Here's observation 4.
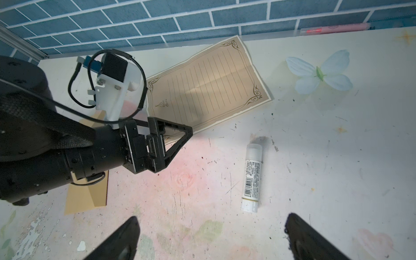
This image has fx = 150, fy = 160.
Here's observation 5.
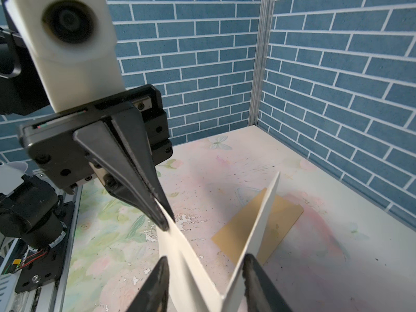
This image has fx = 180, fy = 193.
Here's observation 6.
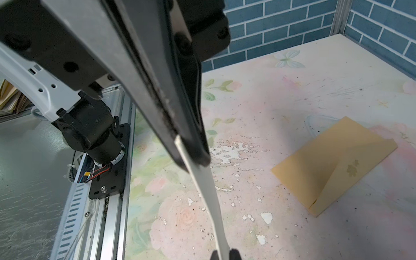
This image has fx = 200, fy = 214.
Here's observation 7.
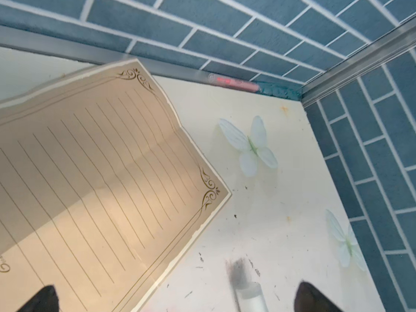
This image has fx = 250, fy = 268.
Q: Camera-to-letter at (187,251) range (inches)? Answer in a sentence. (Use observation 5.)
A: I'd estimate 3.3 in.
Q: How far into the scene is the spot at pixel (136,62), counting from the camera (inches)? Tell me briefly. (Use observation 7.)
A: Roughly 10.9 in.
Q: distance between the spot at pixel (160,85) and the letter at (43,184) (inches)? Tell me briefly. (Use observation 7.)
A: Approximately 6.5 in.
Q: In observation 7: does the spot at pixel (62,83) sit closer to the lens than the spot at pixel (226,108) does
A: yep
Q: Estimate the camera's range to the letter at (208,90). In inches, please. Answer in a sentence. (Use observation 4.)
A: Its depth is about 13.1 in.
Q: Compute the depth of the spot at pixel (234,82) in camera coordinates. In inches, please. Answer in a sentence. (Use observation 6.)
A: I'd say 23.4 in.
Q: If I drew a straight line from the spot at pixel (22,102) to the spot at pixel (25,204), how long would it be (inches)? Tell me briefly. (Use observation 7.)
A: Close to 3.1 in.
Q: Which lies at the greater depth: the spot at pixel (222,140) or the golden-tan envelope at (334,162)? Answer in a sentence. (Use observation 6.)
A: The spot at pixel (222,140) lies farther out.
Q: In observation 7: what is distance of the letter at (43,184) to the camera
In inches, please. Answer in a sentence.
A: I'd say 6.9 in.
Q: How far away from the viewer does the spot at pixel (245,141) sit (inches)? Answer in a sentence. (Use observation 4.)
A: It's 10.7 in away.
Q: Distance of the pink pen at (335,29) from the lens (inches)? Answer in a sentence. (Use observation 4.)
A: The pink pen at (335,29) sits about 12.0 in away.
